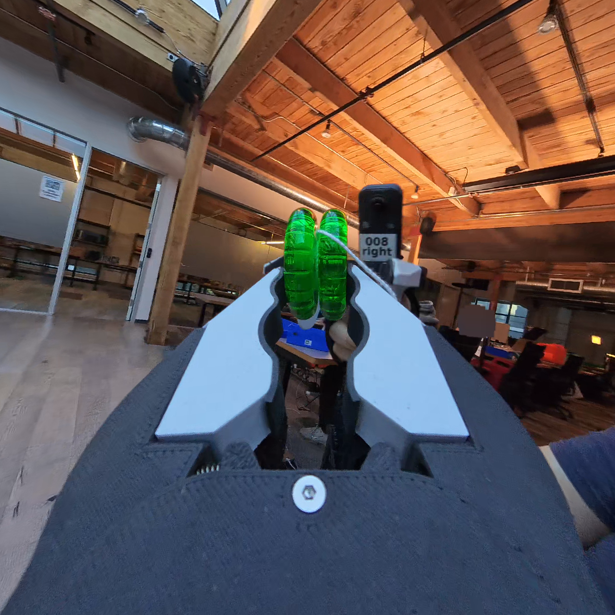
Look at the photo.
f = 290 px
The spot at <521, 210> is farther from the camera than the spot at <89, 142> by 82 cm.
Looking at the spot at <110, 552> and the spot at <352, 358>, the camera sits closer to the spot at <110, 552>.
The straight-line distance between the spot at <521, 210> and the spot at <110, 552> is 624 cm.
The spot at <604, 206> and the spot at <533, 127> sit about 190 cm from each other.
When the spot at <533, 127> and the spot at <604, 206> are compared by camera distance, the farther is the spot at <604, 206>.
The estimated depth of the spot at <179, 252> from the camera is 355 cm.
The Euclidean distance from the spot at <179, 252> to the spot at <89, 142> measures 213 cm.
